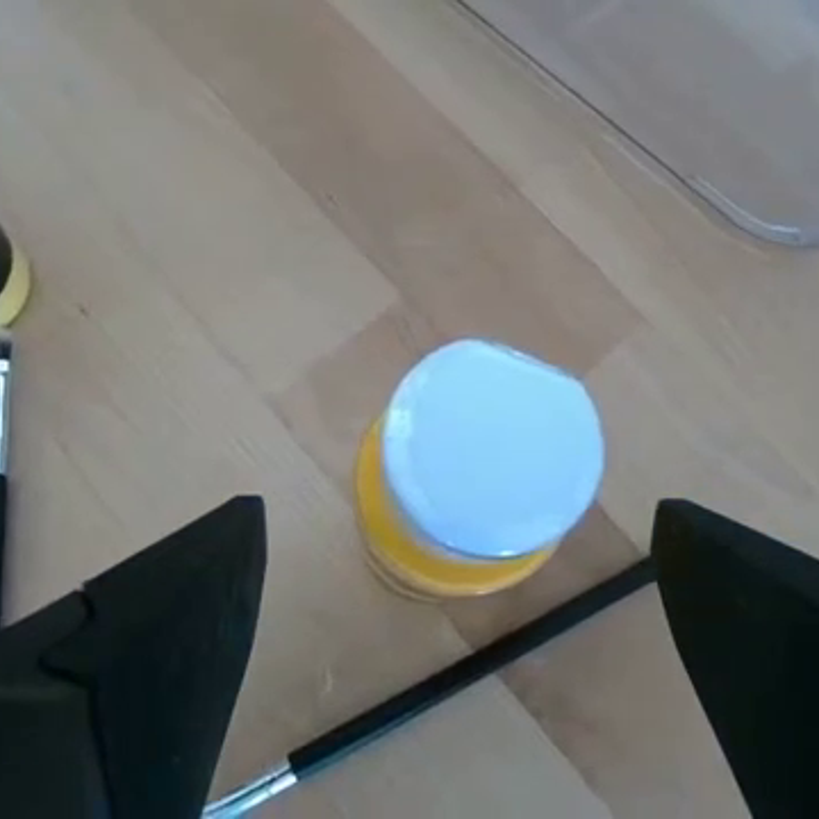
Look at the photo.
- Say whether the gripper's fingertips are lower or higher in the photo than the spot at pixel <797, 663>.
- higher
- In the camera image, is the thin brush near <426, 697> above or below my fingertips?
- below
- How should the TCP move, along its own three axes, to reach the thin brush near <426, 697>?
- 5 millimeters to the left, 66 millimeters down and 38 millimeters forward
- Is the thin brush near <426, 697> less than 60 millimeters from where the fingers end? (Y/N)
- N
